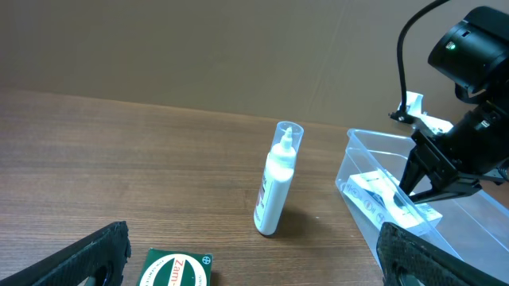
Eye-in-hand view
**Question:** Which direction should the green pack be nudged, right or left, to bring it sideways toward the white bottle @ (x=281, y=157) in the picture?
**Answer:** right

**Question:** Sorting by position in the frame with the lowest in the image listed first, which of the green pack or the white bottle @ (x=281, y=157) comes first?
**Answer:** the green pack

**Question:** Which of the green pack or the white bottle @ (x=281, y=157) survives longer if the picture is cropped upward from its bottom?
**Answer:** the white bottle

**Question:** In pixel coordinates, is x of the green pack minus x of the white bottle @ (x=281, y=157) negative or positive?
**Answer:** negative

